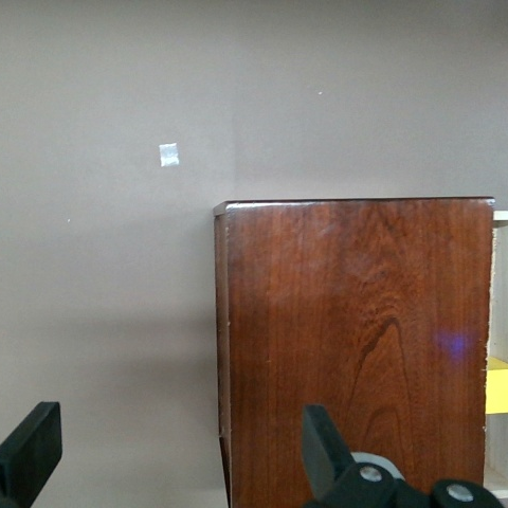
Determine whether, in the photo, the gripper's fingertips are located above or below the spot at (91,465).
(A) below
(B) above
B

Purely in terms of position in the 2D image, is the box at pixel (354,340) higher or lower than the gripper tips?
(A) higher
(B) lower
A

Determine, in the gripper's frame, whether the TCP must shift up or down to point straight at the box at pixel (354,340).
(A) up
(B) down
B

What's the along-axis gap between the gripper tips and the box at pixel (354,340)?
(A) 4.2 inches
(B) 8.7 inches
B

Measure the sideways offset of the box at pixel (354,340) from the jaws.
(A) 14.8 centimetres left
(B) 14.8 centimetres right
B

